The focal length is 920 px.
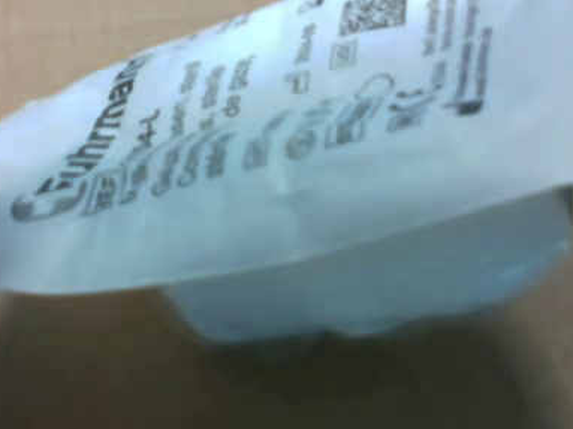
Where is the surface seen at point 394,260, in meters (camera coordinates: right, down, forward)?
(0.012, 0.005, 0.105)

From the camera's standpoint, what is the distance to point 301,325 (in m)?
0.119

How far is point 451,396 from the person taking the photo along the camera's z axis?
12.1cm

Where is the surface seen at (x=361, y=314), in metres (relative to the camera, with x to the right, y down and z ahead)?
(0.009, 0.012, 0.116)

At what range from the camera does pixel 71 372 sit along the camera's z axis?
12.1 cm

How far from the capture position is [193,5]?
0.200m

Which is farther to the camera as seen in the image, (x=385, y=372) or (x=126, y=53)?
(x=126, y=53)

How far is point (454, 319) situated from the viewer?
13.1 centimetres

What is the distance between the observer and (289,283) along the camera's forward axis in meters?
0.109

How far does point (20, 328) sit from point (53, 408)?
0.015 meters

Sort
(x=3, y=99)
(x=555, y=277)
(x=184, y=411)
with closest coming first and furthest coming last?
(x=184, y=411) → (x=555, y=277) → (x=3, y=99)

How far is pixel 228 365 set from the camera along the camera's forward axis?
0.405 ft

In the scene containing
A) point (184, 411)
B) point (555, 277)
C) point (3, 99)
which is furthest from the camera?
point (3, 99)

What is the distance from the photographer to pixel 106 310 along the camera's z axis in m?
0.130

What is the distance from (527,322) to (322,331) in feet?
0.095

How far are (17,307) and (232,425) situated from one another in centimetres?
3.7

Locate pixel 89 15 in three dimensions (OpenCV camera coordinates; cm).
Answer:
(-4.2, -4.3, 19.6)

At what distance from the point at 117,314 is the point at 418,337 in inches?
1.65

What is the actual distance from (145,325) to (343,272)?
0.035m

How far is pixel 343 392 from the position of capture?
0.395 feet

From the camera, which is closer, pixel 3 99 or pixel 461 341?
pixel 461 341
